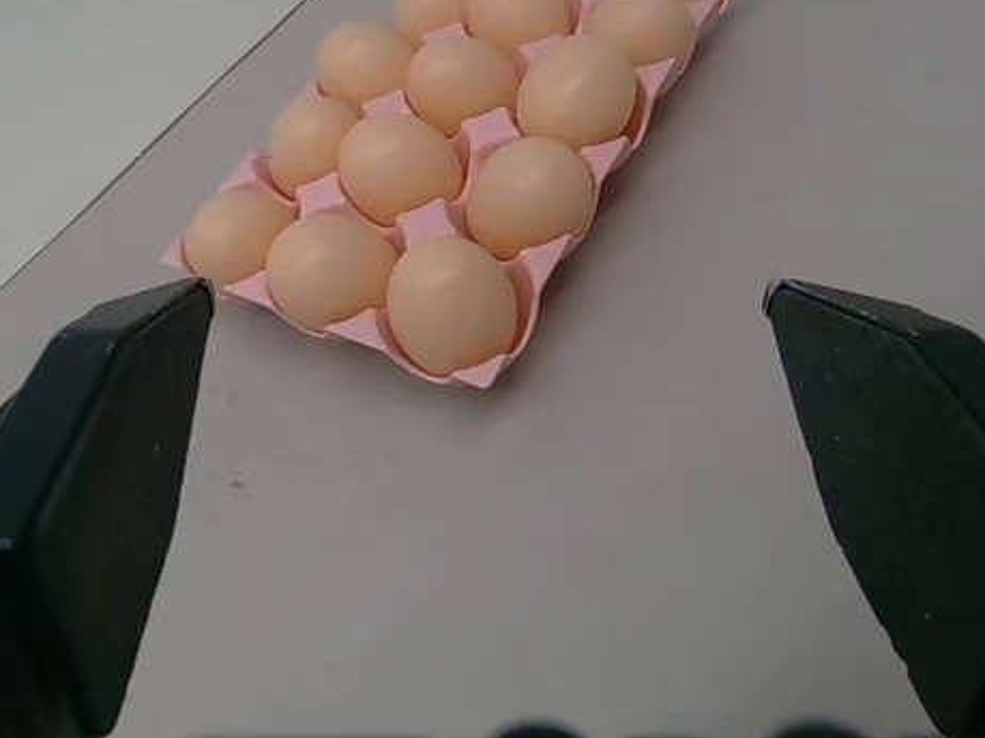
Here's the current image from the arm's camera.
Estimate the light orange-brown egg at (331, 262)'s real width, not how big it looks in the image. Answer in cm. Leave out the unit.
4.0
